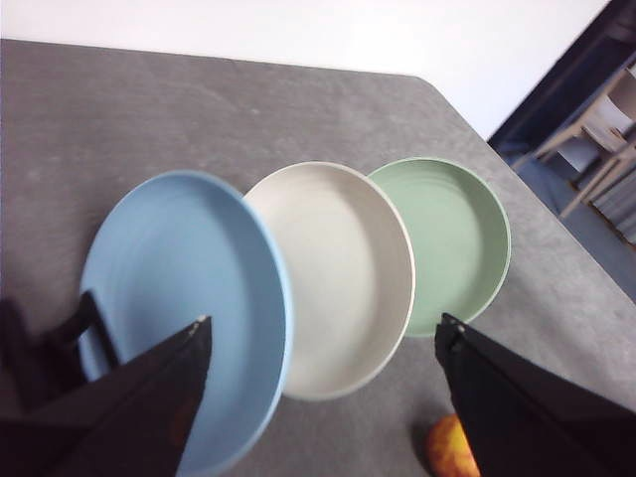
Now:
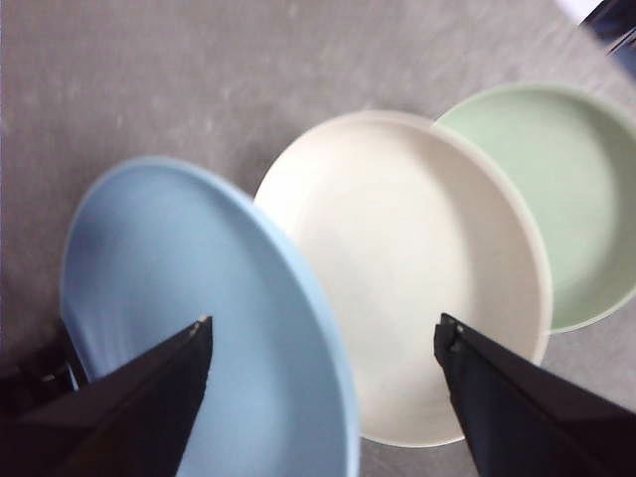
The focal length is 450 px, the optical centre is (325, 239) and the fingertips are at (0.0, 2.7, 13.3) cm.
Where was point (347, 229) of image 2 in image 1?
[293, 246]
